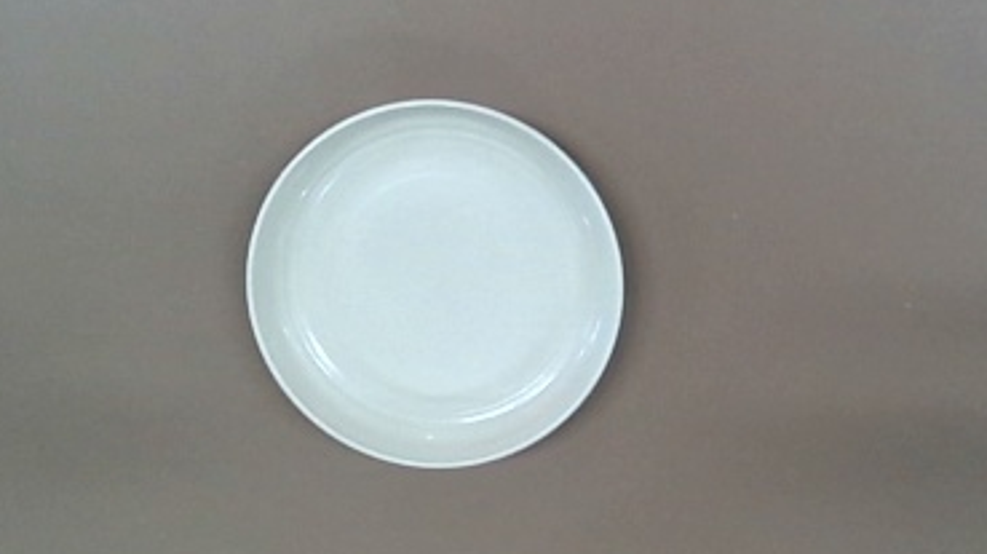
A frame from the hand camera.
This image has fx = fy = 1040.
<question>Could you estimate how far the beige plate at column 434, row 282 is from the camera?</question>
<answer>~56.1 centimeters.</answer>
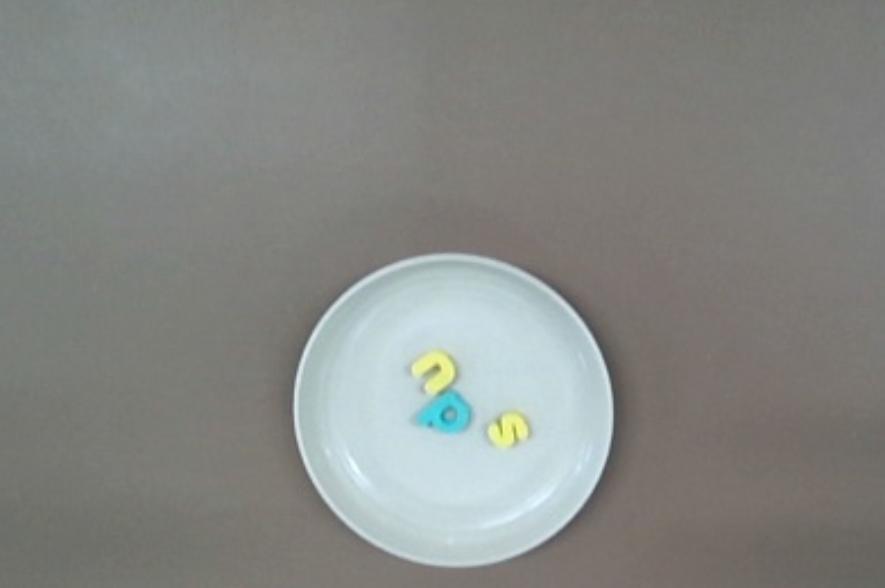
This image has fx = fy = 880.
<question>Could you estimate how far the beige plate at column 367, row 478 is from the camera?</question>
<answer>~56.7 centimeters.</answer>
